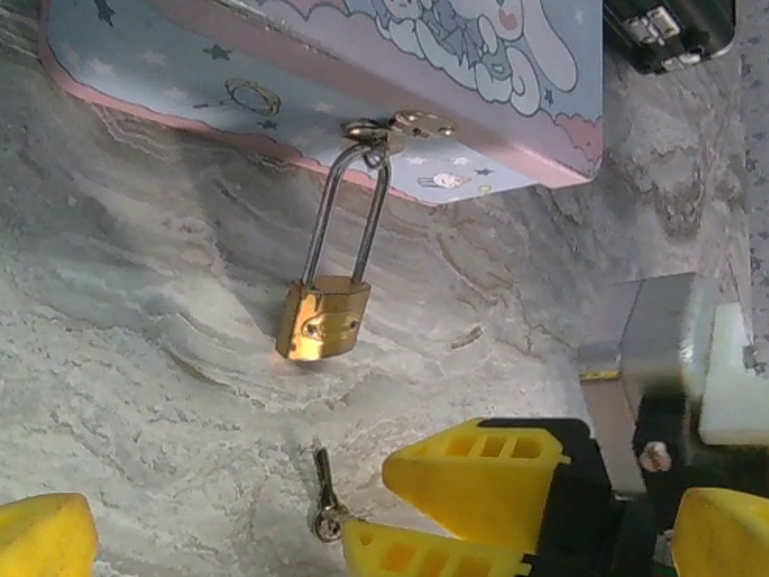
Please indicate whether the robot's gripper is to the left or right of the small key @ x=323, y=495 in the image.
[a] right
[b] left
a
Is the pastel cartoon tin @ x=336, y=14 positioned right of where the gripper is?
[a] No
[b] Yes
a
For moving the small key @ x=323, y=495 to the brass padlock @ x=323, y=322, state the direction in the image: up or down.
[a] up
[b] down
a
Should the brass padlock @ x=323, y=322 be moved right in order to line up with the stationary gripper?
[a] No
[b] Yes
b
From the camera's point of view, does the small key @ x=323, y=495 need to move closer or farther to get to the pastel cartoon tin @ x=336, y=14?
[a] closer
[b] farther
a
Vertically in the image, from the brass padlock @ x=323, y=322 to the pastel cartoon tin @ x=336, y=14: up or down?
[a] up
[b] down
a
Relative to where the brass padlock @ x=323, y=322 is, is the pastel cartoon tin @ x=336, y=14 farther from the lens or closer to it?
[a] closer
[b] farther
a
